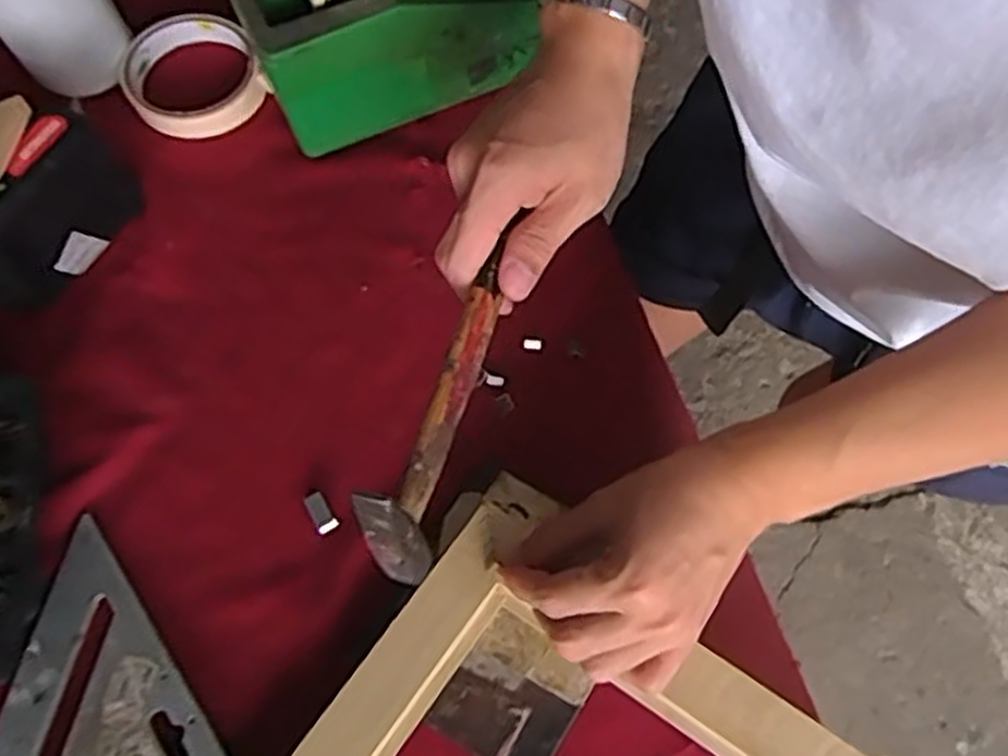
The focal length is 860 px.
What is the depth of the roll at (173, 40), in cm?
56.8
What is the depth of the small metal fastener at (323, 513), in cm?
46.5
